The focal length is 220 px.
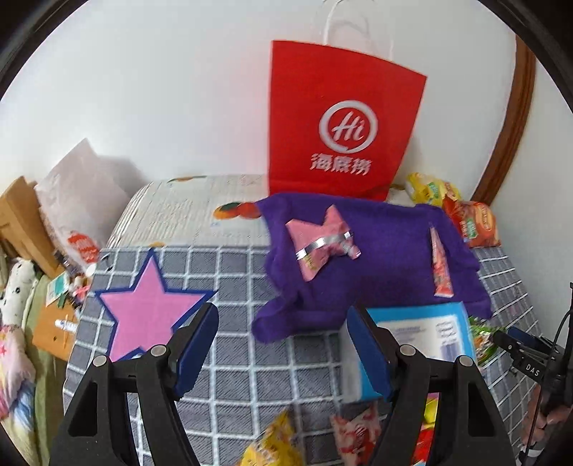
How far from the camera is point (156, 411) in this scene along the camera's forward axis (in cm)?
4.3

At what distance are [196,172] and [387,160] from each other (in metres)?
0.377

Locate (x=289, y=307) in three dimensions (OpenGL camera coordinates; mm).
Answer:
(7, -57, -213)

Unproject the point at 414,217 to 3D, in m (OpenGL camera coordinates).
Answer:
(0.245, 0.060, -0.356)

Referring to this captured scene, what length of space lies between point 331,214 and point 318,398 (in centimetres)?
22.9

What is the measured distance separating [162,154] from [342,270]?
1.368 ft

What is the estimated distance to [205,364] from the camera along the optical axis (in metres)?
0.203

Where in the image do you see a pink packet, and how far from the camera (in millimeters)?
(322, 243), 263 millimeters

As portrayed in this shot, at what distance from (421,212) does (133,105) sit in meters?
0.599

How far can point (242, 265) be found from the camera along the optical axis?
289 millimetres

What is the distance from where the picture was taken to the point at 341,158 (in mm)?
311

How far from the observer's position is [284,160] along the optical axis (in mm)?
317

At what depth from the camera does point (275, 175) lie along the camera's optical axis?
337 mm

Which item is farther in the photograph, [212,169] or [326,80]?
[212,169]

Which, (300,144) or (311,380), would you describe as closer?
(311,380)

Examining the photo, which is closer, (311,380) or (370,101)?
(311,380)

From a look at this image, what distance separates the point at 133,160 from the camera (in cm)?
37.8

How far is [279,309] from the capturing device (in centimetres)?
20.7
